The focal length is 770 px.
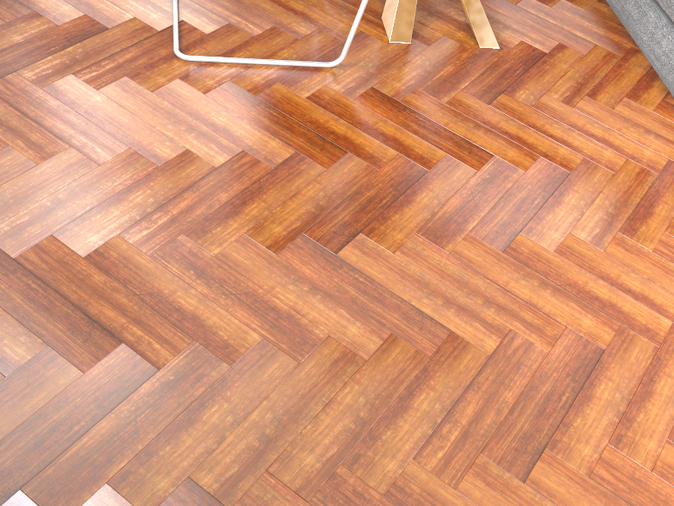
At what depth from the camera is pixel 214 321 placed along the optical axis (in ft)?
7.24

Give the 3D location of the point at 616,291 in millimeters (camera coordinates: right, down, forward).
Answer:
(925, 127, 2528)

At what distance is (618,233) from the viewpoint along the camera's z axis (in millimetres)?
2726

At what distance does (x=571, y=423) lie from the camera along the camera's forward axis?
2.15 m

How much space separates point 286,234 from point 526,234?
83cm

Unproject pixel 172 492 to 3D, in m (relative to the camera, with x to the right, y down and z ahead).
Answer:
(-0.39, 0.57, 1.85)

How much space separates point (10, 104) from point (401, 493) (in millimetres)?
1876

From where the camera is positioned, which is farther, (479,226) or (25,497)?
(479,226)

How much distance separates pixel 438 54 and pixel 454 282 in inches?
51.7

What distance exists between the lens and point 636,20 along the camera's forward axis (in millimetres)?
3680

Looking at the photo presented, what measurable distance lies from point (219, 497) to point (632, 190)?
1.94 metres

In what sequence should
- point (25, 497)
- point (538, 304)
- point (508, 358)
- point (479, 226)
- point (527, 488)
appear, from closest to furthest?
point (25, 497), point (527, 488), point (508, 358), point (538, 304), point (479, 226)

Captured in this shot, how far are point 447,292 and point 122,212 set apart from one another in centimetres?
105

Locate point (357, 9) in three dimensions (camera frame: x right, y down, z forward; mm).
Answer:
(93, -1101, 3502)

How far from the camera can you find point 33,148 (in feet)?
8.46

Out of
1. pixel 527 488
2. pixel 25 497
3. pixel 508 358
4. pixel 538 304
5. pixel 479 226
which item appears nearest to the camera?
pixel 25 497

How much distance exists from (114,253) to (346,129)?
1014 millimetres

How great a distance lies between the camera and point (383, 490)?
193 centimetres

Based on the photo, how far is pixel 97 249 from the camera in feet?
7.63

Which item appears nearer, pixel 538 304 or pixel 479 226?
pixel 538 304

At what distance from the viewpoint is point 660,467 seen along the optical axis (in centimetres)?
209

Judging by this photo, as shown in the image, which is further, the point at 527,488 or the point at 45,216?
the point at 45,216

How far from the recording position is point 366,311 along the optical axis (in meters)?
2.31
